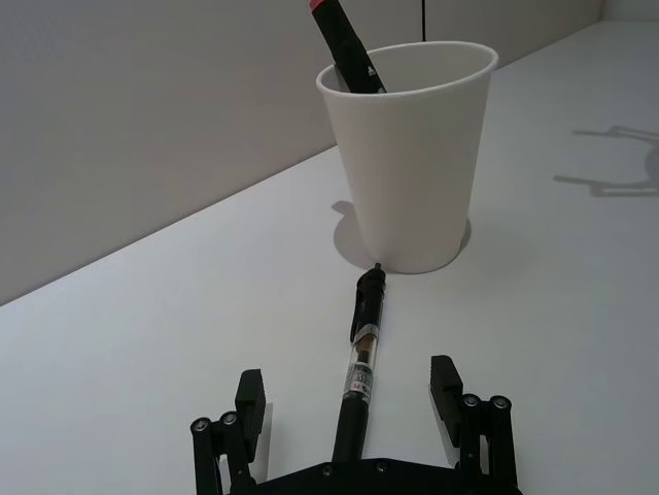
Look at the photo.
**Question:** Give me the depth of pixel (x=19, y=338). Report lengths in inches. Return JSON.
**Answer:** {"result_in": 10.3}

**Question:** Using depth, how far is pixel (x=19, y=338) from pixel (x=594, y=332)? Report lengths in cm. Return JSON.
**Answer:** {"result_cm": 33.9}

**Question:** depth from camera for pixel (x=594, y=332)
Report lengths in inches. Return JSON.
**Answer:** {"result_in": 7.7}

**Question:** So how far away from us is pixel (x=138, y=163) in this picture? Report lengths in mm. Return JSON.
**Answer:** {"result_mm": 317}

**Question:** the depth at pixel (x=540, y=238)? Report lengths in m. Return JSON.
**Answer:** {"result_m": 0.258}

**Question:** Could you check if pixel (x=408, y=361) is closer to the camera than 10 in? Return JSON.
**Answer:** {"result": true}

